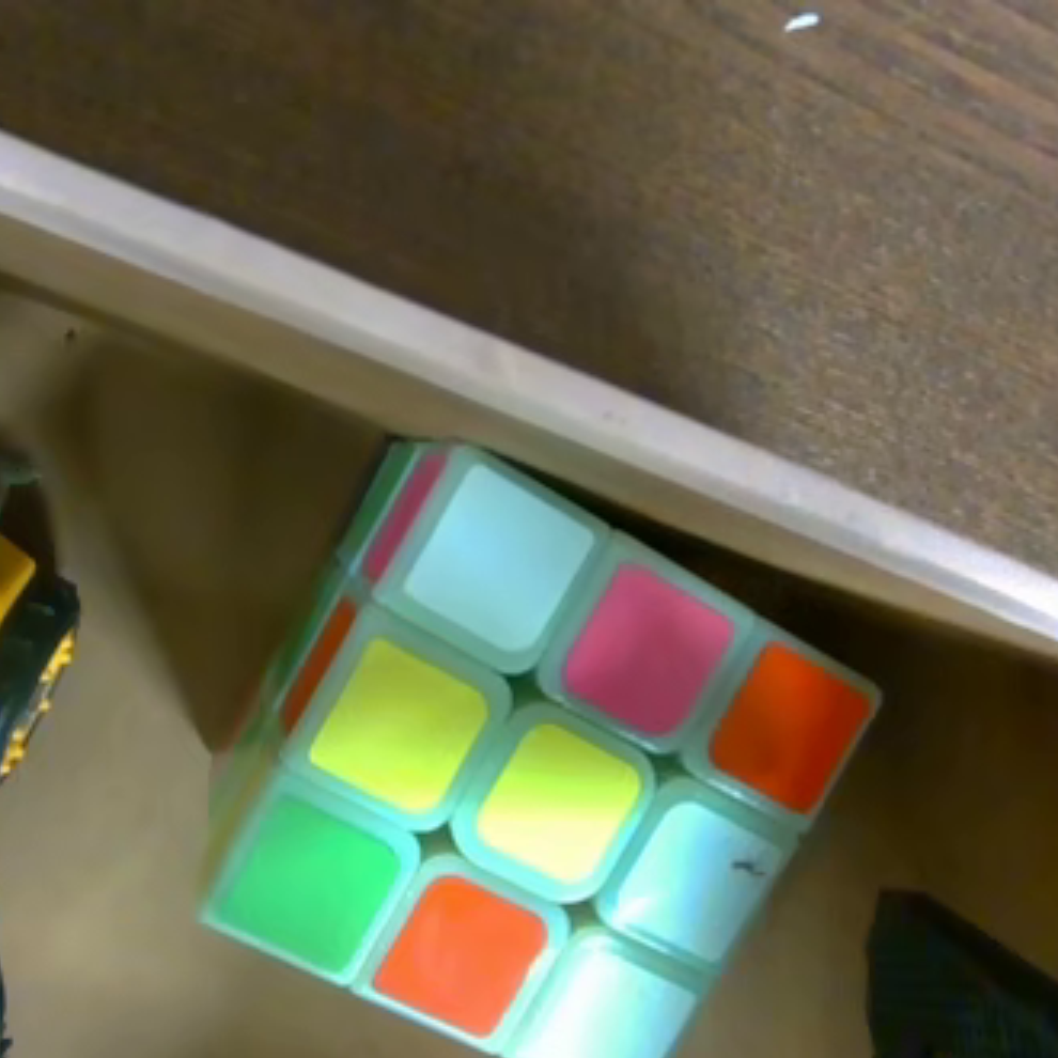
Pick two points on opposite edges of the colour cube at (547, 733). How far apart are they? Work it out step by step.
Actual span ≈ 5.8 cm
Endpoints: (395, 1012), (648, 551)
Apparent span = √((648 − 395)² + (1012 − 551)²) = 526 px
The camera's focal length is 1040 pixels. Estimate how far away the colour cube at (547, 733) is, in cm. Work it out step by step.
Depth = focal length × actual span ÷ apparent span = 1040 × 5.8 ÷ 526 = 11.5 cm
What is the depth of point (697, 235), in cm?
16.4
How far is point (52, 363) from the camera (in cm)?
15.2
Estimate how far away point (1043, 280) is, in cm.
17.5
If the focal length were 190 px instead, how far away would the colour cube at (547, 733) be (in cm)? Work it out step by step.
Depth = focal length × actual span ÷ apparent span = 190 × 5.8 ÷ 526 = 2.1 cm
